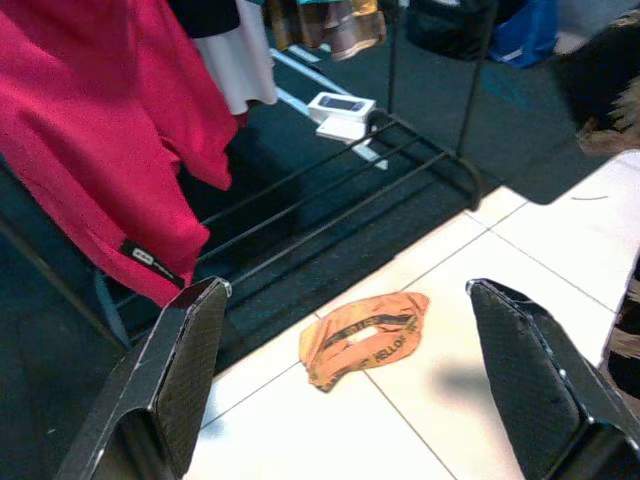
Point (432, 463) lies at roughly 0.712m from the camera.
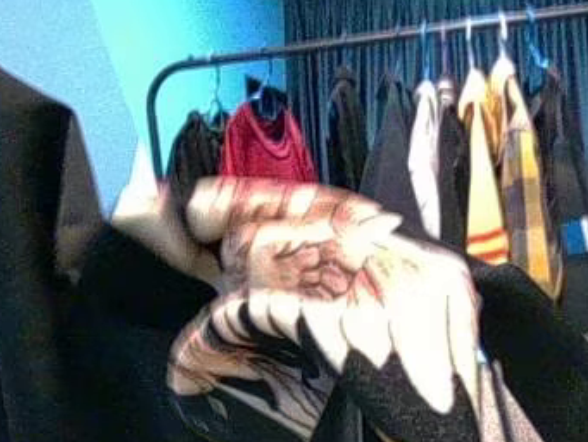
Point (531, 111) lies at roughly 1.024m from the camera.
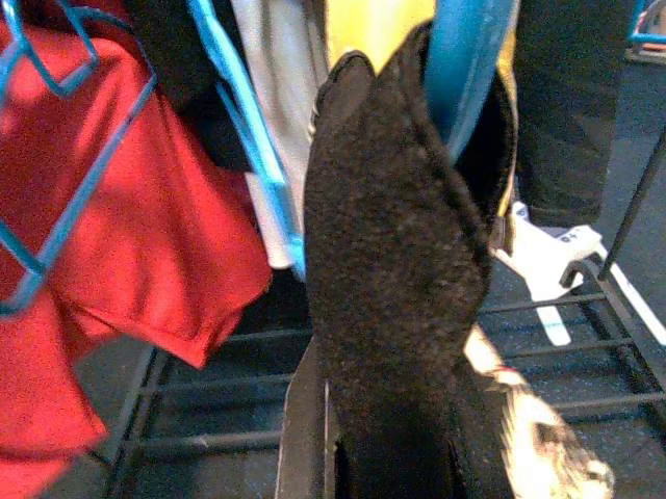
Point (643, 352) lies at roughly 0.777m from the camera.
